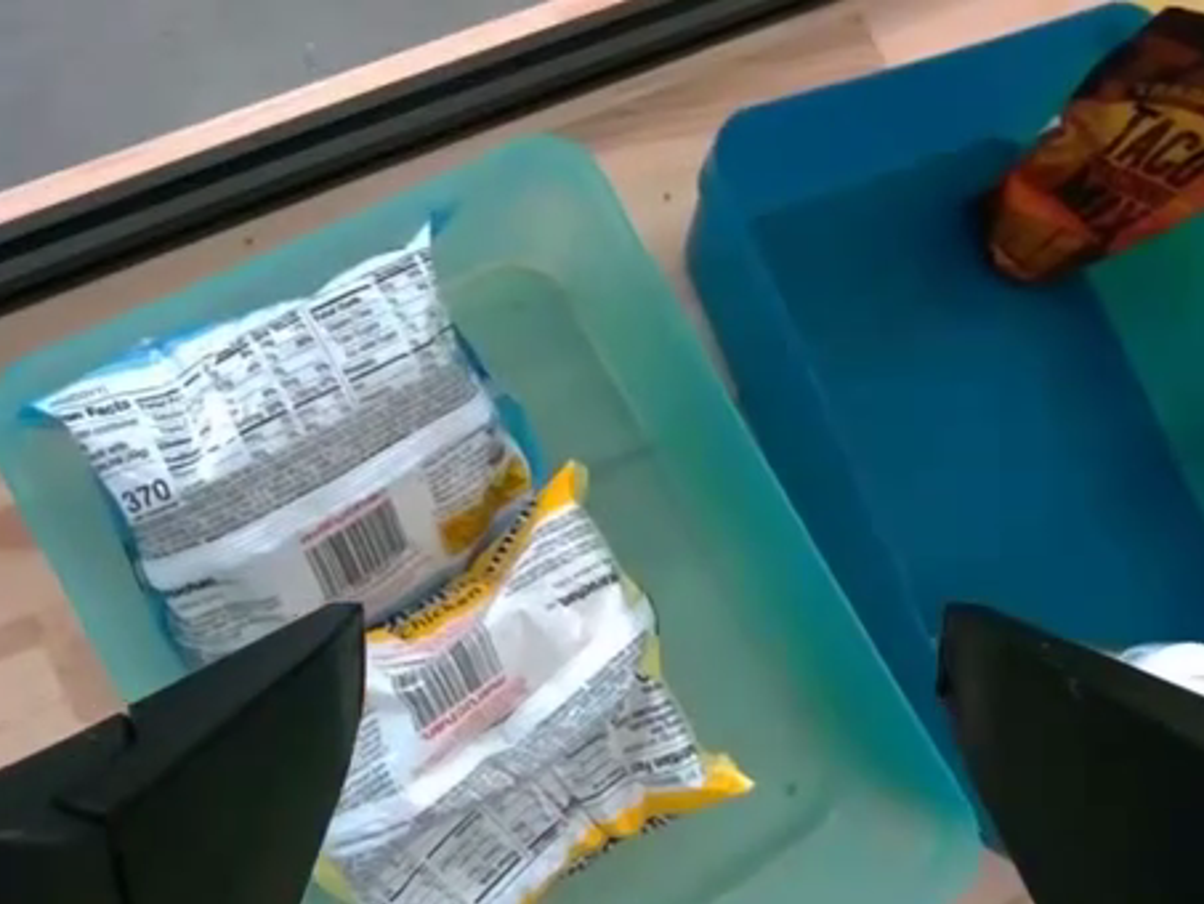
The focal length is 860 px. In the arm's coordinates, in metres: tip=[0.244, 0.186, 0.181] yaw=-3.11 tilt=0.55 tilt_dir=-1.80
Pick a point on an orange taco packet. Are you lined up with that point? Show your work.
Orange taco packet: pixel (1146, 134)
Spot straight below the gripper: (545, 641)
Error right in the image: about 0.197 m
Error up in the image: about 0.164 m
Image right, in the arm's axes = (cos(yaw), sin(yaw)) = (cos(-3.11), sin(-3.11)) = (-1.000, -0.032)
Image up, in the arm's axes = (-sin(yaw), cos(yaw)) = (0.032, -1.000)
Move = error right * image right + error up * image up = 0.197 * (-1.000, -0.032) + 0.164 * (0.032, -1.000) = (-0.192, -0.170) m
Target = tip + move = (0.244, 0.186) + (-0.192, -0.170) = (0.052, 0.016) m
Length of the move = sqrt((-0.192)^2 + (-0.170)^2) = 0.256 m
Lined up (within 0.02 m)? 0.256 >= 0.02, so no
